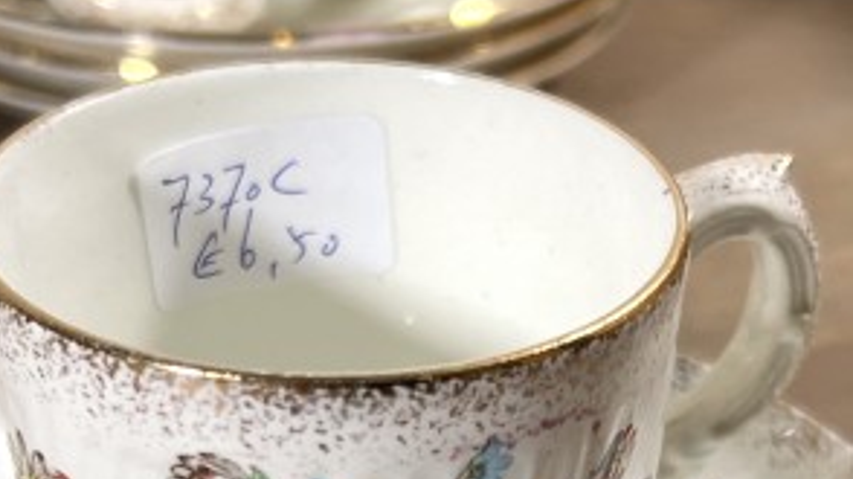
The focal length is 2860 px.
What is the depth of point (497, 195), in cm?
36.7
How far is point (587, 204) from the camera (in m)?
0.354
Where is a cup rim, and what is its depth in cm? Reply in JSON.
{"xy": [317, 378], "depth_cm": 29.4}
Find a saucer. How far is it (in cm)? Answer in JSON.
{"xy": [300, 24], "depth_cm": 44.9}
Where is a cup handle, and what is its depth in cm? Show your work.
Location: (767, 297)
Edge pixels: (697, 460), (770, 155)
Apparent size = sqrt((770 - 697)^2 + (460 - 155)^2) = 314 px
Real size ≈ 3.9 cm
Distance = focal length * real size / apparent size = 2860 * 3.9 / 314 = 35.5 cm
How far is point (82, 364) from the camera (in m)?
0.302
